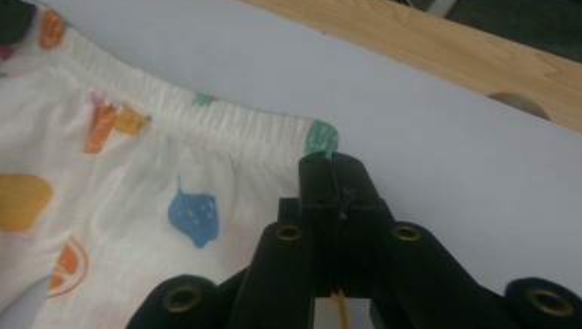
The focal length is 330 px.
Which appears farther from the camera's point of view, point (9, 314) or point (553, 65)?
point (553, 65)

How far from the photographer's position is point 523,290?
2.29 inches

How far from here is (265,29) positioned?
0.819 feet

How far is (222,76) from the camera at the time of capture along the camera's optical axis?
0.737 feet

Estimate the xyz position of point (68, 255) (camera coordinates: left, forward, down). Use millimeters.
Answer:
(95, 140, 39)

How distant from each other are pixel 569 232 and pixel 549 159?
1.78 inches

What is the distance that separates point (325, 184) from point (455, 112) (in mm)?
159

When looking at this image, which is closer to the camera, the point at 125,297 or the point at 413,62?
the point at 125,297

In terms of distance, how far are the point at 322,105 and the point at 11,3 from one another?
16.3 centimetres

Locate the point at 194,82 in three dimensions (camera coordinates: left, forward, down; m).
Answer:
(0.065, 0.221, -0.055)

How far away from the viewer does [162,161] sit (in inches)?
6.57

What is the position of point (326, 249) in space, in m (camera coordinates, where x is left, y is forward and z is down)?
(-0.009, 0.080, 0.021)

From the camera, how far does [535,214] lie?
0.175 metres

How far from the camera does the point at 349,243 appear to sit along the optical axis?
0.078m

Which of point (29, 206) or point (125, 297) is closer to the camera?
point (125, 297)

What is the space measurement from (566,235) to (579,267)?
16mm

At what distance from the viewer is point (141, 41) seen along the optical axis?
0.794 feet

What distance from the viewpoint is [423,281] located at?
2.29 inches

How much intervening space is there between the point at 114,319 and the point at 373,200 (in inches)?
4.10

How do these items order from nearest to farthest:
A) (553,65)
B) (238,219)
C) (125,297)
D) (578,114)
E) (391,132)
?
(125,297) < (238,219) < (391,132) < (578,114) < (553,65)

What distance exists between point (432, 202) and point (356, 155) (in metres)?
0.049

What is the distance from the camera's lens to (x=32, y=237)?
0.149 m

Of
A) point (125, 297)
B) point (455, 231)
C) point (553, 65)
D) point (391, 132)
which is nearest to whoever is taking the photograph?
point (125, 297)
